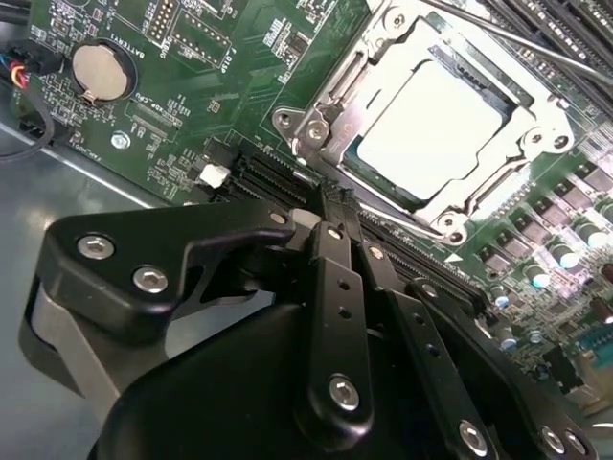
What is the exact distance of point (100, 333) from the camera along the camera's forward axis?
0.219 feet

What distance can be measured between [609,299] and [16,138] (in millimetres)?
281

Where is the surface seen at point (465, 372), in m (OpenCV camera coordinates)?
(0.042, 0.037, 0.098)

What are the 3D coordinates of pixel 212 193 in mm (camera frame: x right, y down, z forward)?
(-37, -14, 153)

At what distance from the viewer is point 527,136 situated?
0.463 ft

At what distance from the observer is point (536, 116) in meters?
0.141

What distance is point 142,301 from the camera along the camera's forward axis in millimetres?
65

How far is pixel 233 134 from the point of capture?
0.506ft

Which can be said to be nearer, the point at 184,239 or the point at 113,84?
the point at 184,239

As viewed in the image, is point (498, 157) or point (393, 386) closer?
point (393, 386)

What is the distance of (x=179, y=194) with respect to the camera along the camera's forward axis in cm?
17.1

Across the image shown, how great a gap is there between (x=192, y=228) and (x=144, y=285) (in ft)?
0.076

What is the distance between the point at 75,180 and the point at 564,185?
0.202 meters

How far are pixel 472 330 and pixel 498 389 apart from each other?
0.019m

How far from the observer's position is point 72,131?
0.515 feet

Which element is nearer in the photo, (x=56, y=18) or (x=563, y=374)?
(x=56, y=18)

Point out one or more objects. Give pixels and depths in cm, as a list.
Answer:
- cpu cover (536, 145): 14.3 cm

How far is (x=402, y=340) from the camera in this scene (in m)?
0.085
